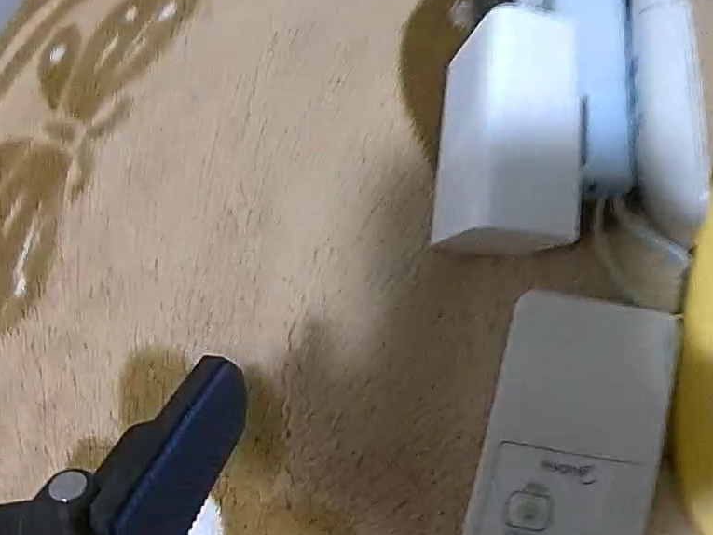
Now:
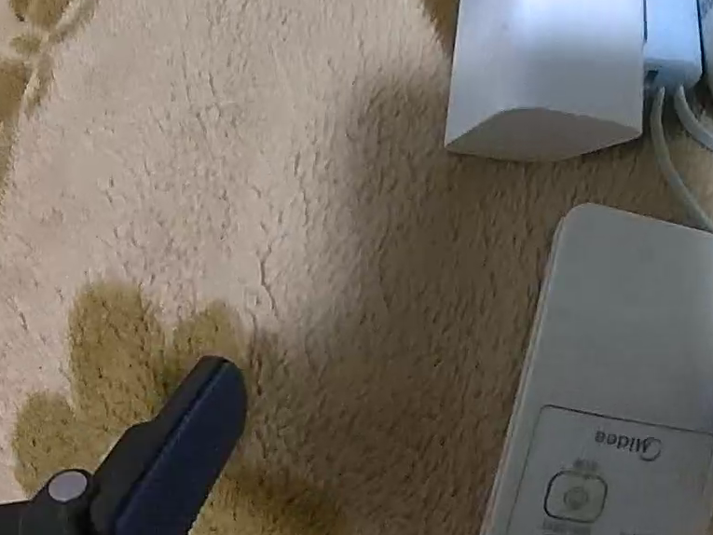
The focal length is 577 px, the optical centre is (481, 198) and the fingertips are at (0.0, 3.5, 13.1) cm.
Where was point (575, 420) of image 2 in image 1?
[526, 452]
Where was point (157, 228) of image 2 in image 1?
[198, 304]
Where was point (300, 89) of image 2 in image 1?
[315, 196]
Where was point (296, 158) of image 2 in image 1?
[314, 252]
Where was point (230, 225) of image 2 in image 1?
[261, 303]
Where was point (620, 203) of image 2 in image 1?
[566, 287]
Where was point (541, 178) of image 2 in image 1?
[506, 269]
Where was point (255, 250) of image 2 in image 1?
[283, 324]
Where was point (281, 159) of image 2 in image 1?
[302, 253]
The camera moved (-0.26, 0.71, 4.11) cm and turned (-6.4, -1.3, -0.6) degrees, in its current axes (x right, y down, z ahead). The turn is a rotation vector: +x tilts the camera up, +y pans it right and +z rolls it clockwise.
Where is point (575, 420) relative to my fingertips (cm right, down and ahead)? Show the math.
Same point in image 1: (526, 452)
Lens distortion: too large to triangulate
Estimated depth ≈ 11.1 cm
Right of the camera ≈ 1.9 cm
Down from the camera ≈ 4.6 cm
Offset = (right, down, depth) − fingertips = (1.9, 4.6, 11.1) − (0.0, 3.5, 13.1) = (1.9, 1.1, -2.0) cm
Between the fingers? yes
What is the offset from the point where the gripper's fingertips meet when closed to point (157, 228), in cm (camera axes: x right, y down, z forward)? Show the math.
Same point in image 1: (198, 304)
Lens distortion: too large to triangulate
Estimated depth ≈ 14.5 cm
Right of the camera ≈ -9.2 cm
Down from the camera ≈ 0.9 cm
Offset = (right, down, depth) − fingertips = (-9.2, 0.9, 14.5) − (0.0, 3.5, 13.1) = (-9.2, -2.6, 1.4) cm
Between the fingers? no
